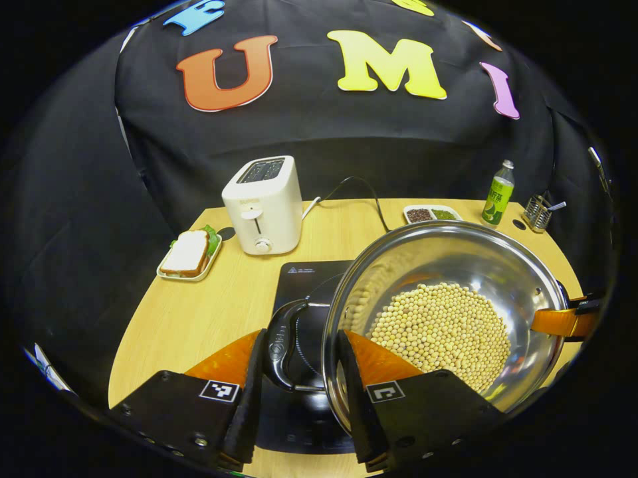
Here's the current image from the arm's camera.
Guess how far the spot at pixel [460, 155] is from the lens. A rough figure will do. Write numbers in words.
Answer: Twenty-two inches
What is the depth value of the spot at pixel [272, 190]? A rough figure will do. Write numbers in words.
Answer: Thirteen inches
Which is closer to where the photo was taken from, the spot at pixel [355, 101] or the spot at pixel [318, 186]?
Answer: The spot at pixel [355, 101]
For this image, is the camera closer to the spot at pixel [224, 105] or not, when compared with the spot at pixel [207, 177]? Write 1 for yes and 0 for no.
Answer: 1
How far from the camera would you say the spot at pixel [161, 114] is? A rough figure will do. Write numbers in words.
Answer: Sixteen inches
